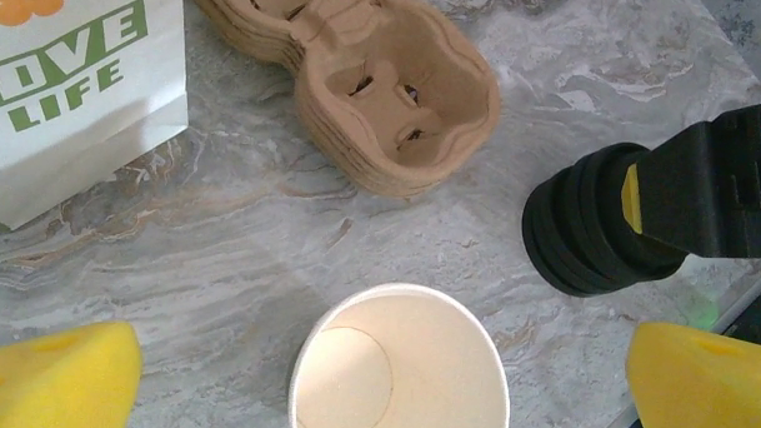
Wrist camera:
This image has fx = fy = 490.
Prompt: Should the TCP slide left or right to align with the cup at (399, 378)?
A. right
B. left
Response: A

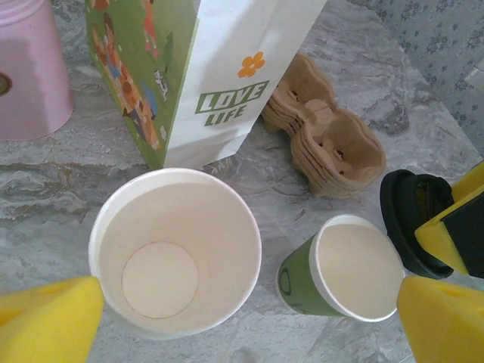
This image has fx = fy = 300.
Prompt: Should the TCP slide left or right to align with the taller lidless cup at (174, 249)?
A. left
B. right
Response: A

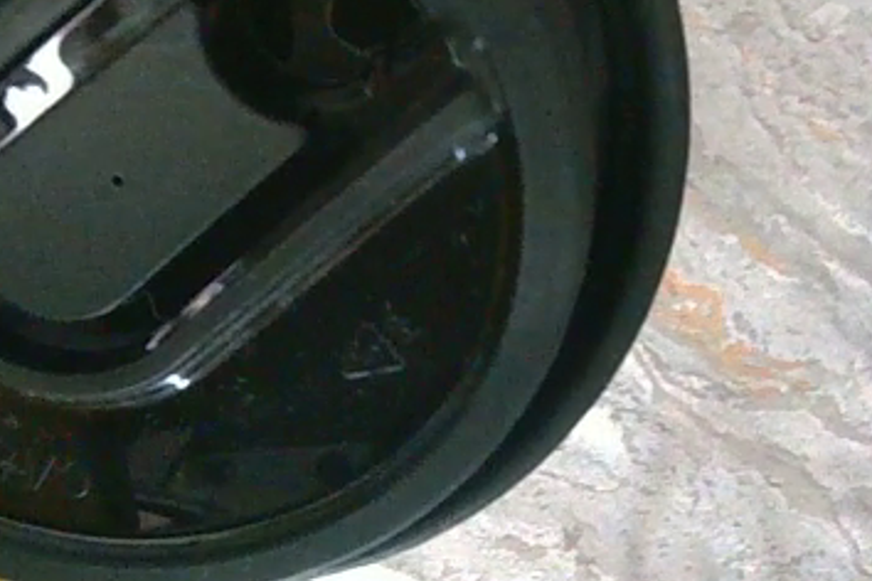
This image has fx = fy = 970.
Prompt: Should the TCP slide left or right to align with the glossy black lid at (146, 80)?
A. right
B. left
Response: B

